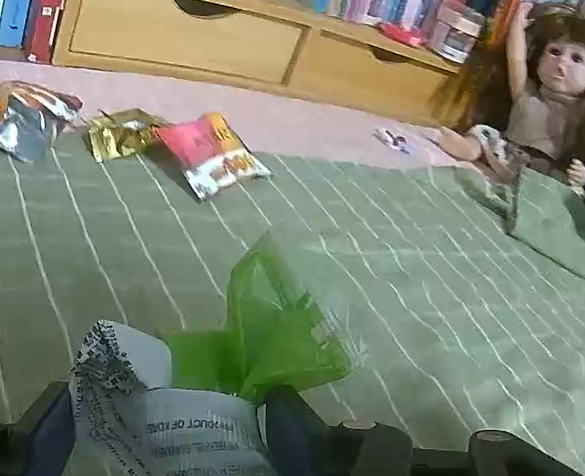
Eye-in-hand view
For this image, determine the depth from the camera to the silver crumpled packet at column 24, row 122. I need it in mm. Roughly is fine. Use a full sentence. The distance from the camera to the silver crumpled packet at column 24, row 122 is 328 mm.
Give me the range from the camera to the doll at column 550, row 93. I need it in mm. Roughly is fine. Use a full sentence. The camera sees the doll at column 550, row 93 at a depth of 665 mm.
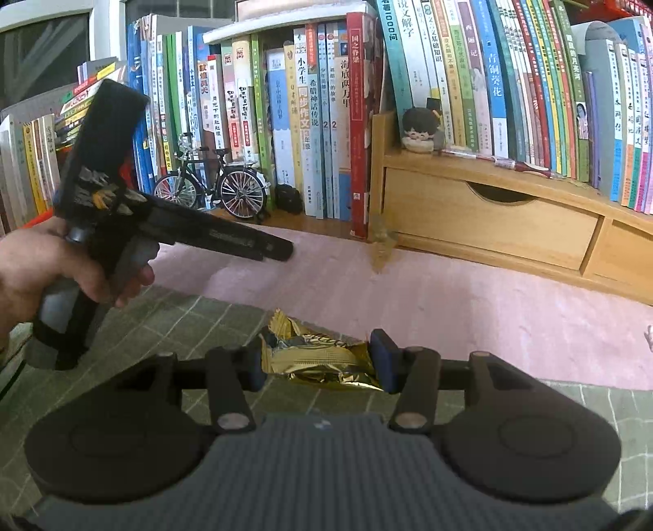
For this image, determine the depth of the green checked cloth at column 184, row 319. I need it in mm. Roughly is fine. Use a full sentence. The distance from the camera to the green checked cloth at column 184, row 319 is 209 mm.
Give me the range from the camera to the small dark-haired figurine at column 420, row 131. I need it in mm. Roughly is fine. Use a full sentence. The camera sees the small dark-haired figurine at column 420, row 131 at a depth of 247 mm.
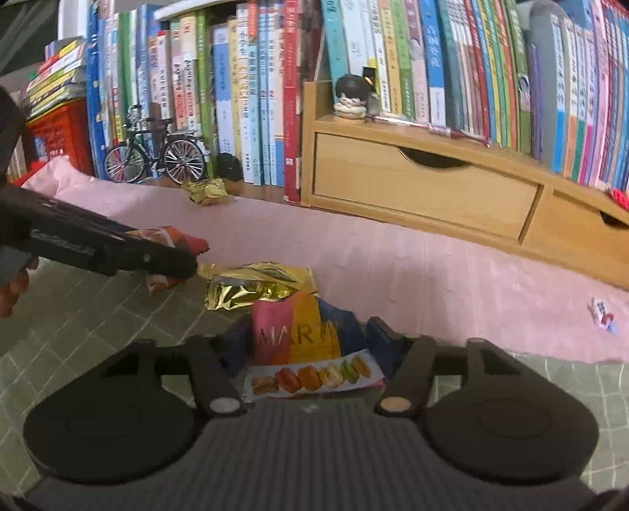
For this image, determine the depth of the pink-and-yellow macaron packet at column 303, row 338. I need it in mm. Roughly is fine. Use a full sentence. The distance from the camera to the pink-and-yellow macaron packet at column 303, row 338 is 118 mm.
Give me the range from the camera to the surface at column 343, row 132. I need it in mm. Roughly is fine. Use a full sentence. The camera sees the surface at column 343, row 132 at a depth of 259 mm.
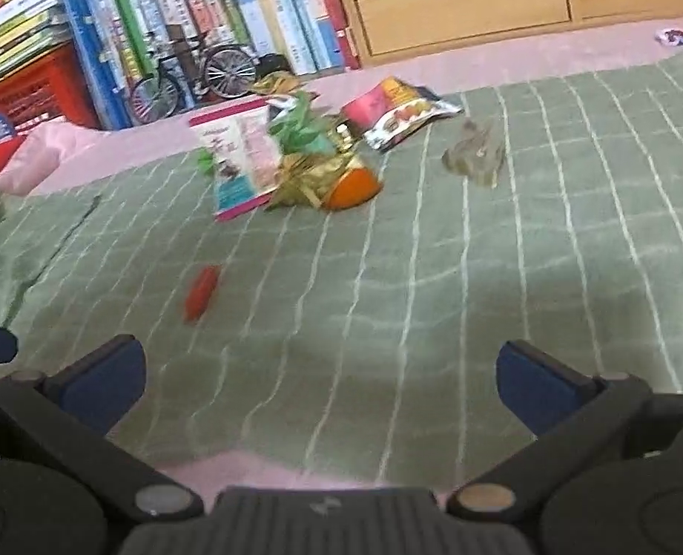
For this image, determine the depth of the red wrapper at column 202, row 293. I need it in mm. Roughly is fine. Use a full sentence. The distance from the camera to the red wrapper at column 202, row 293 is 312 mm.
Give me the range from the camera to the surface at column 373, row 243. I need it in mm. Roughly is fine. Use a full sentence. The camera sees the surface at column 373, row 243 at a depth of 313 mm.
